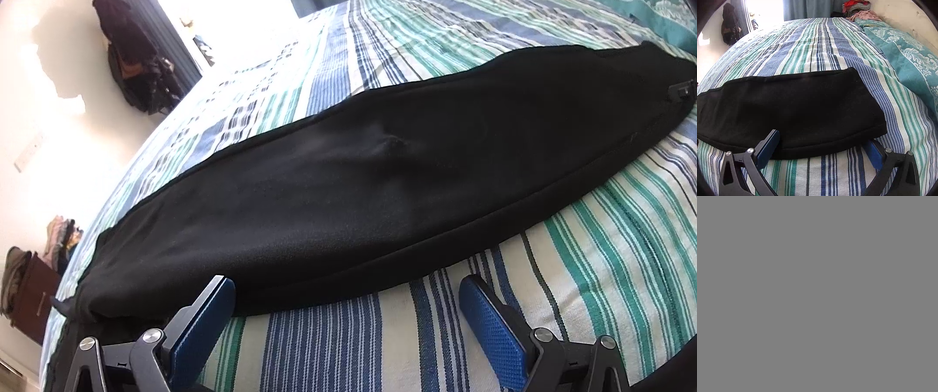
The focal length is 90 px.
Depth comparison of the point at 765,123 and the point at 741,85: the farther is the point at 741,85.
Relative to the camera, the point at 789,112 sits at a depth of four inches.
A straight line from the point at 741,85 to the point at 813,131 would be seven inches long.
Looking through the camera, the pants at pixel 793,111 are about four inches away.
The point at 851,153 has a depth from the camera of three inches.
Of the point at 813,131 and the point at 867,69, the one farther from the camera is the point at 867,69.
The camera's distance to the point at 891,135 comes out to three inches.
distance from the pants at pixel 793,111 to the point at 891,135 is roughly five inches
